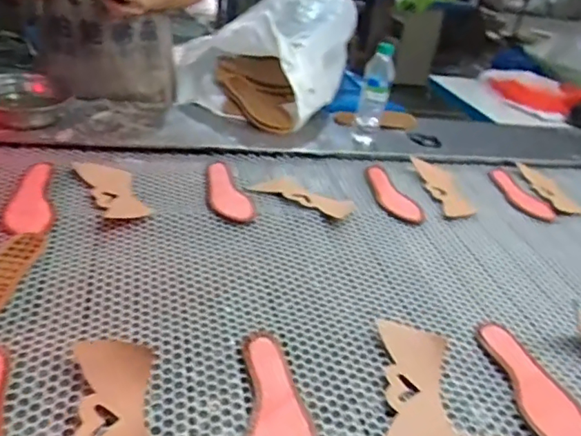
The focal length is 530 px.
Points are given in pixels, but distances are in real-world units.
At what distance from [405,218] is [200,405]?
559 millimetres

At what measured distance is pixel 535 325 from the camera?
0.798m

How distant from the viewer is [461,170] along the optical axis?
1.210 m

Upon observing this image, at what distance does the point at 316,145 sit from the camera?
122.9 cm

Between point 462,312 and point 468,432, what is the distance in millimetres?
220

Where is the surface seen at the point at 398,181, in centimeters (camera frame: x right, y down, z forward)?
(23.4, -8.0, 114.9)

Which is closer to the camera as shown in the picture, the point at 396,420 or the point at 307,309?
the point at 396,420

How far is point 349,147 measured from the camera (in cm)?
123.5

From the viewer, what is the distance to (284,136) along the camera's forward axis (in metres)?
1.244

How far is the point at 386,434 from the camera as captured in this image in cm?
59.7

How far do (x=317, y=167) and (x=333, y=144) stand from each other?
116mm

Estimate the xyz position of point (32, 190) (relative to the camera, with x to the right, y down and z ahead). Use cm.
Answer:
(-43.7, -4.7, 89.8)

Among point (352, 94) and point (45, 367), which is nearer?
point (45, 367)

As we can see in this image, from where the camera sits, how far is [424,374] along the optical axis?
0.679 metres

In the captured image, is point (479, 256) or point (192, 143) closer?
point (479, 256)

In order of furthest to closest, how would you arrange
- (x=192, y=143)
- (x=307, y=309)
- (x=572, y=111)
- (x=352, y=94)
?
1. (x=572, y=111)
2. (x=352, y=94)
3. (x=192, y=143)
4. (x=307, y=309)

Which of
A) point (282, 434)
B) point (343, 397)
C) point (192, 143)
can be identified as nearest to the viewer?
point (282, 434)

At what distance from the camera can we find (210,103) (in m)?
1.290

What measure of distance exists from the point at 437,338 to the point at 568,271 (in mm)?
382

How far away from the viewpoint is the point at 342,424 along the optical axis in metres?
0.610

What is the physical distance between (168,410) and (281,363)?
0.146 metres

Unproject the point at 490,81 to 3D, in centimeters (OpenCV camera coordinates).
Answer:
(68.7, -46.9, 181.9)

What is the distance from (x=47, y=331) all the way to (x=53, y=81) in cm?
65.1
